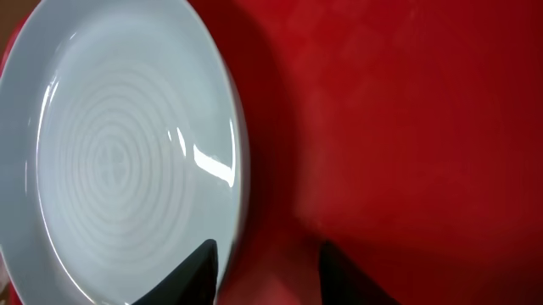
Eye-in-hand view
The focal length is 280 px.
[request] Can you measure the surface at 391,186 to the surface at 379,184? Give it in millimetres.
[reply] 4 millimetres
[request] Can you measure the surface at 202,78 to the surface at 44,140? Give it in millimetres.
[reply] 132 millimetres
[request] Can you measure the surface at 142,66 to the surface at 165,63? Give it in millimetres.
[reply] 16 millimetres
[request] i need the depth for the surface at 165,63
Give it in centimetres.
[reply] 13.0 centimetres
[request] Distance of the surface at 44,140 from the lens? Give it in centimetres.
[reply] 17.6 centimetres
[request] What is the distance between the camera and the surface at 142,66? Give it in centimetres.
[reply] 13.8 centimetres
